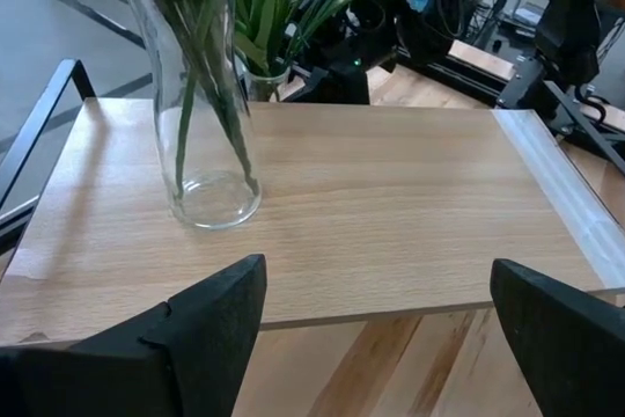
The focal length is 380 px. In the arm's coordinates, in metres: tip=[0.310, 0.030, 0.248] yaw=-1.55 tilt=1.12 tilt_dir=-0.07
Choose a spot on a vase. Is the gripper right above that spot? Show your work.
Vase: pixel (200, 108)
Spot straight below the gripper: (335, 394)
Gap right in the picture ≈ -0.084 m
Gap up in the picture ≈ 0.106 m
Picture right, in the arm's axes = (cos(yaw), sin(yaw)) = (cos(-1.55), sin(-1.55)) = (0.021, -1.000)
Picture up, in the arm's axes = (-sin(yaw), cos(yaw)) = (1.000, 0.021)
Move = gap right * picture right + gap up * picture up = -0.084 * (0.021, -1.000) + 0.106 * (1.000, 0.021) = (0.104, 0.086) m
New position = tip + move = (0.310, 0.030) + (0.104, 0.086) = (0.414, 0.116) m
Length of the move = sqrt(0.104^2 + 0.086^2) = 0.135 m
Lined up (within 0.02 m)? 0.135 >= 0.02, so no
